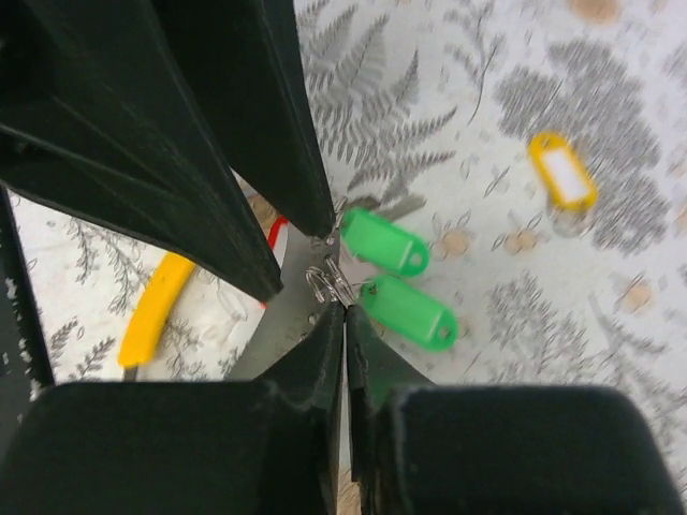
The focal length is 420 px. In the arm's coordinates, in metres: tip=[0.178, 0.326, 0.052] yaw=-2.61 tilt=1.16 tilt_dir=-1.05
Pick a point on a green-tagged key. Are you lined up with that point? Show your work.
Green-tagged key: pixel (373, 238)
Where the gripper would land if it went straight down: (345, 331)
Offset right in the picture ≈ 0.013 m
Offset up in the picture ≈ 0.041 m
Picture right, in the arm's axes = (cos(yaw), sin(yaw)) = (cos(-2.61), sin(-2.61)) = (-0.862, -0.507)
Picture up, in the arm's axes = (-sin(yaw), cos(yaw)) = (0.507, -0.862)
Move = offset right × picture right + offset up × picture up = 0.013 × (-0.862, -0.507) + 0.041 × (0.507, -0.862) = (0.010, -0.042) m
Target = tip + move = (0.178, 0.326) + (0.010, -0.042) = (0.188, 0.284) m
Length of the move = √(0.010² + (-0.042)²) = 0.043 m
Lined up (within 0.02 m)? 0.043 ≥ 0.02, so no
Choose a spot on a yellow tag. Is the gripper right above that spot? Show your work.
Yellow tag: pixel (566, 177)
Where the gripper would land if it went straight down: (345, 331)
Offset right in the picture ≈ 0.115 m
Offset up in the picture ≈ 0.079 m
Picture right, in the arm's axes = (cos(yaw), sin(yaw)) = (cos(-2.61), sin(-2.61)) = (-0.862, -0.507)
Picture up, in the arm's axes = (-sin(yaw), cos(yaw)) = (0.507, -0.862)
Move = offset right × picture right + offset up × picture up = 0.115 × (-0.862, -0.507) + 0.079 × (0.507, -0.862) = (-0.059, -0.126) m
Target = tip + move = (0.178, 0.326) + (-0.059, -0.126) = (0.119, 0.200) m
Length of the move = √((-0.059)² + (-0.126)²) = 0.139 m
Lined up (within 0.02 m)? 0.139 ≥ 0.02, so no
